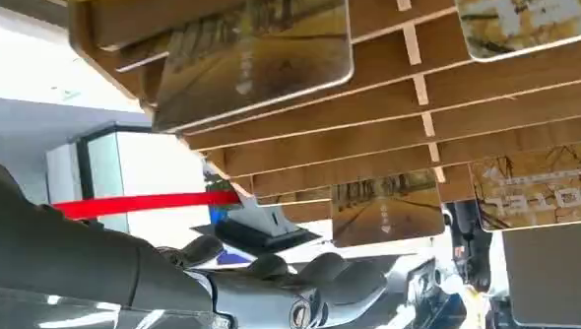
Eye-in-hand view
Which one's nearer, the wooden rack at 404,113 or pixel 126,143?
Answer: wooden rack at 404,113
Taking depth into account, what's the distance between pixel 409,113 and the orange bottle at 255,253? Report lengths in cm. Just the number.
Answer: Not found.
